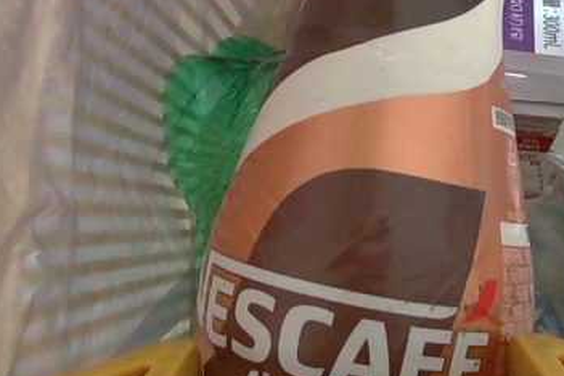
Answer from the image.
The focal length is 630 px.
Prompt: Need to align with the brown coffee bottle located at [375, 156]: what's my horizontal and vertical correction in centimeters?
Response: Right by 0 cm, then up by 3 cm.

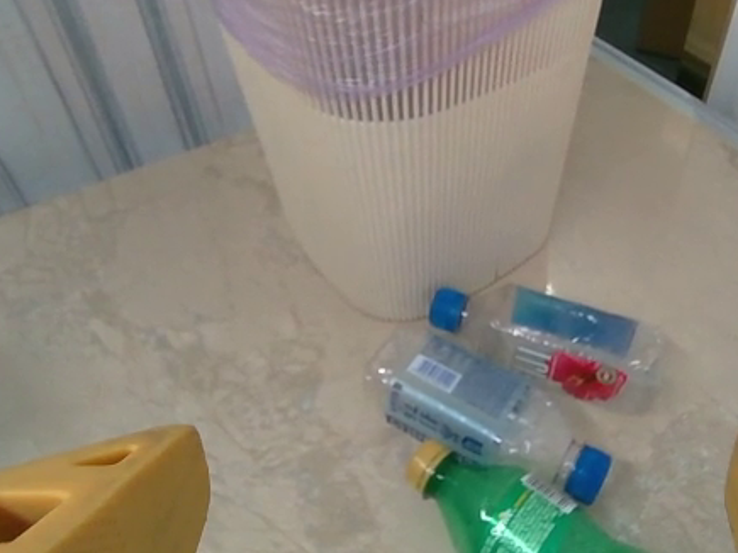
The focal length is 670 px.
Prompt: Need to align with the yellow-capped green bottle located at [553, 543]: what's my horizontal and vertical correction in centimeters?
Response: Right by 4 cm, then down by 23 cm.

